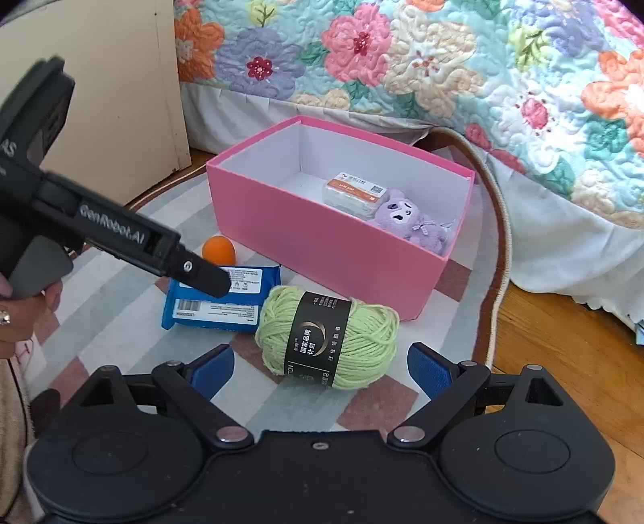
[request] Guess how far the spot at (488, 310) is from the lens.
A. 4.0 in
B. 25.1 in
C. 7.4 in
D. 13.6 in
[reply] D
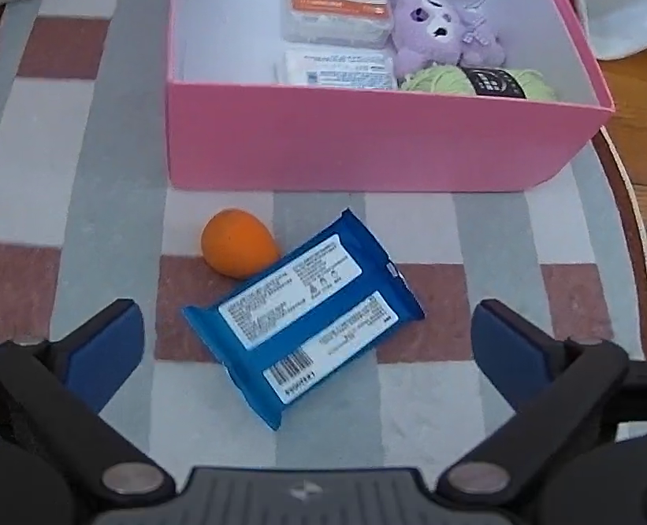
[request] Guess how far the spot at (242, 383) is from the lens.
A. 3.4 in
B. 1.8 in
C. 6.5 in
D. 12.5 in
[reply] D
